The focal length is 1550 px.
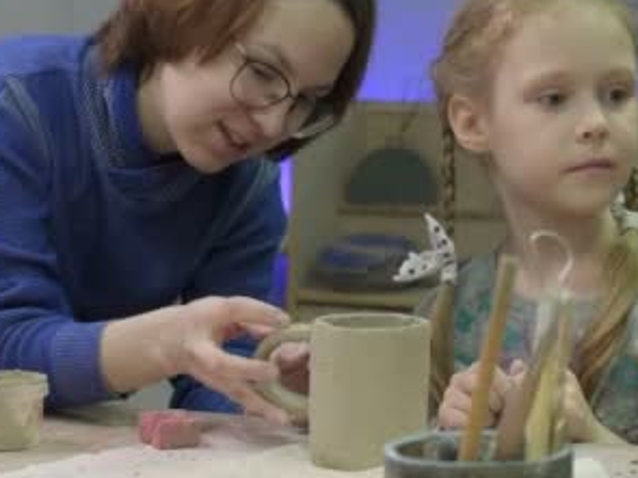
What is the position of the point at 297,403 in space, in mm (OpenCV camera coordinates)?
(-19, 141, 1335)

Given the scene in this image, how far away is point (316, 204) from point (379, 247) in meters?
0.23

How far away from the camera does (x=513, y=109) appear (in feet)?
5.34

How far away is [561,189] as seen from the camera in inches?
63.2

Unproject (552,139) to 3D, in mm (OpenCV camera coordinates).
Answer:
(240, -102, 1593)

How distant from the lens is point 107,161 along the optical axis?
1.60 meters

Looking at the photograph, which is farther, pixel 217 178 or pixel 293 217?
pixel 293 217

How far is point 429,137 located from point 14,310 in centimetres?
290

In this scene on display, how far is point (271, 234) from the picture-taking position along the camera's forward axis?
181cm

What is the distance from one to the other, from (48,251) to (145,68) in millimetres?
218

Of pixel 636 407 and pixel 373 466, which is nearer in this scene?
pixel 373 466

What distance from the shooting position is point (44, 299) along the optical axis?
4.97ft

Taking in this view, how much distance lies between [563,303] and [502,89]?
978mm

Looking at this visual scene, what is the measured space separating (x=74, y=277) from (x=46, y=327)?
7.7 inches

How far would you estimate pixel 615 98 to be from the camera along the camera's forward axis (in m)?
1.60

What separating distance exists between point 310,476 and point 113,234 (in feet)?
1.65

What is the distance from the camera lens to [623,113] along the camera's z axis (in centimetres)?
159

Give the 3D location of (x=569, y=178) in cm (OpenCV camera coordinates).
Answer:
(26, -6, 159)

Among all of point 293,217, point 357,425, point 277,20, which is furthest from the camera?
point 293,217

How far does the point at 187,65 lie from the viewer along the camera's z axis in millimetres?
1536

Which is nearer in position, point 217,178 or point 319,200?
point 217,178

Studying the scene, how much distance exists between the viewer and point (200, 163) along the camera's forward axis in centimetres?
157

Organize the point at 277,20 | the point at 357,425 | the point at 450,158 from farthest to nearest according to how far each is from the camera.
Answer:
the point at 450,158, the point at 277,20, the point at 357,425
